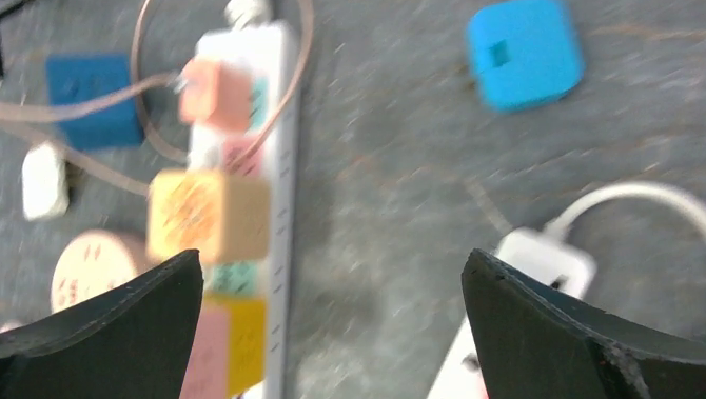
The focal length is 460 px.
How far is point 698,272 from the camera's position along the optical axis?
0.836 ft

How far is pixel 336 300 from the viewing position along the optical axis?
0.326 metres

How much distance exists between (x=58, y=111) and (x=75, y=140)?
39 mm

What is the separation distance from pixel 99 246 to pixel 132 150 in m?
0.093

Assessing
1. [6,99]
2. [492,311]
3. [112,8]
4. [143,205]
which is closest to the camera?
[492,311]

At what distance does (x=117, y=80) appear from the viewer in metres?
0.351

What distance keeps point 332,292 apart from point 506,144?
0.156 metres

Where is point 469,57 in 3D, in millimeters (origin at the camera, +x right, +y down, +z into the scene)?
(78, -96, 310)

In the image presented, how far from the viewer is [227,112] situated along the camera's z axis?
0.306 m

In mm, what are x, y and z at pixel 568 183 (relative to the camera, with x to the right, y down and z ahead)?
(131, -10, 282)

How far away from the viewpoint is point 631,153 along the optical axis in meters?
0.272

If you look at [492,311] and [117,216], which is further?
[117,216]

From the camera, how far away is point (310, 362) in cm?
32.8

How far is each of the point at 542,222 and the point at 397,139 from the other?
4.29 inches

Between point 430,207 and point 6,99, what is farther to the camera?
point 6,99

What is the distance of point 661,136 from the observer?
26.8 centimetres

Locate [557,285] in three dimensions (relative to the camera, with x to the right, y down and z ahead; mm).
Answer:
(111, 47, 250)

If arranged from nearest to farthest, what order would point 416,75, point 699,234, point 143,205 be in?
point 699,234 < point 416,75 < point 143,205

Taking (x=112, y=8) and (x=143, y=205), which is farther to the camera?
(x=112, y=8)

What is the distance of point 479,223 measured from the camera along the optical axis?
0.297 meters

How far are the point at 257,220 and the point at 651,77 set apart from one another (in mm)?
252

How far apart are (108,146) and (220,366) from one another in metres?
0.251

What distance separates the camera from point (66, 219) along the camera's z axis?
0.430 m
